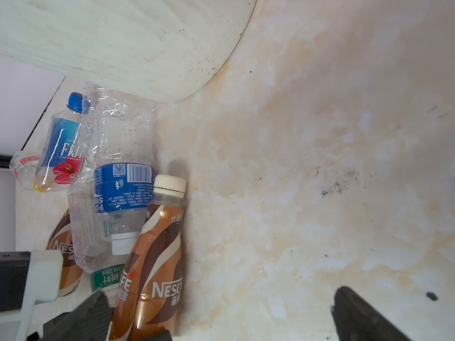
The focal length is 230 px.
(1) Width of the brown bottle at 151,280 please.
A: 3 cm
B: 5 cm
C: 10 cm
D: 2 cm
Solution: B
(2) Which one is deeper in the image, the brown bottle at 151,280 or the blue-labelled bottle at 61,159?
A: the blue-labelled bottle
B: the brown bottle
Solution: A
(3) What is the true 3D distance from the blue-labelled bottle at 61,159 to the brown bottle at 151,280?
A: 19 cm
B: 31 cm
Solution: B
